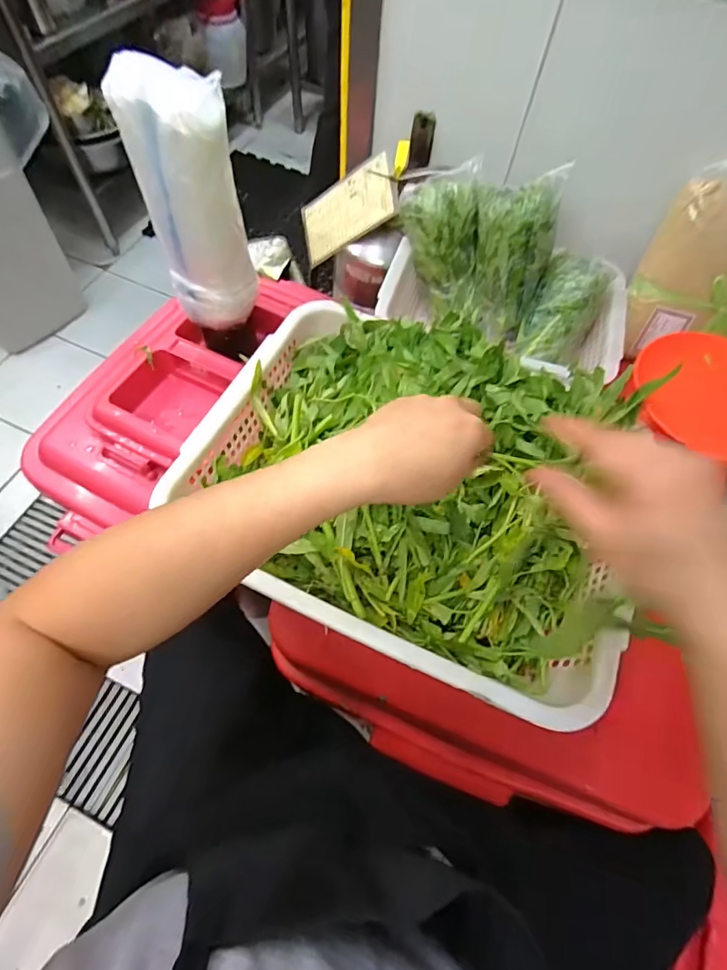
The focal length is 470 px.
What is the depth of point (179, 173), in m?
0.451
